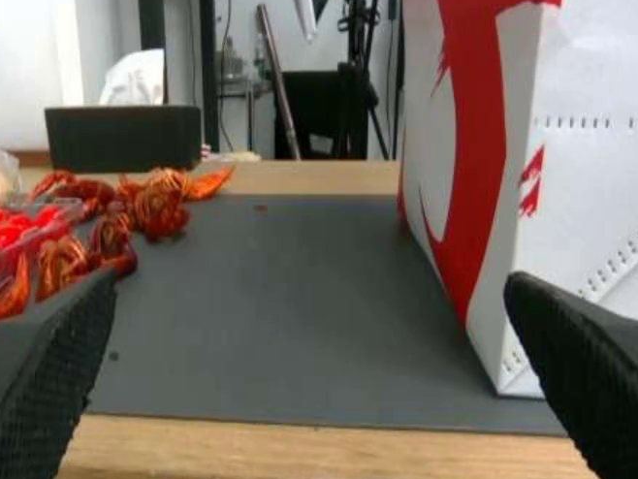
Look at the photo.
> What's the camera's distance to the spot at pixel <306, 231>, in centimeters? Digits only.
45.9
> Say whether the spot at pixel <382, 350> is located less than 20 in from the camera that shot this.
yes
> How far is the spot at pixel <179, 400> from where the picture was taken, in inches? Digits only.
8.6
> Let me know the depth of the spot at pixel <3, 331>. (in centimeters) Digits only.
8.2
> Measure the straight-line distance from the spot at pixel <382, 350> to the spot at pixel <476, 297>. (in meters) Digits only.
0.054
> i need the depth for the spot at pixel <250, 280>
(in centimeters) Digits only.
34.9
